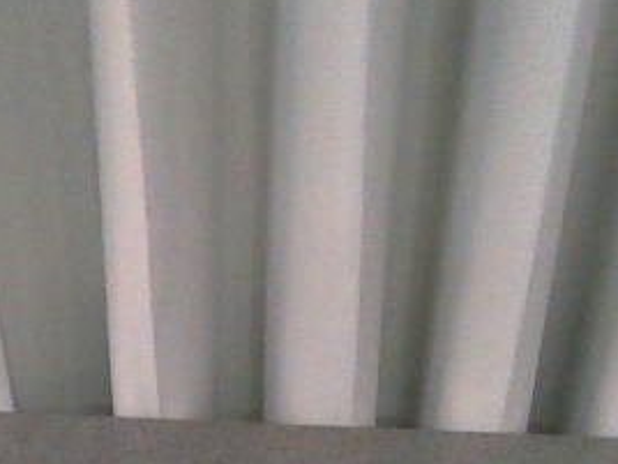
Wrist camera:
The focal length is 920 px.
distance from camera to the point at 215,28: 56 centimeters
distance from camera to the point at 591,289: 64 centimeters
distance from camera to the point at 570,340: 65 centimeters
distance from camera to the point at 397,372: 65 centimeters
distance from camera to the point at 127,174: 56 centimeters
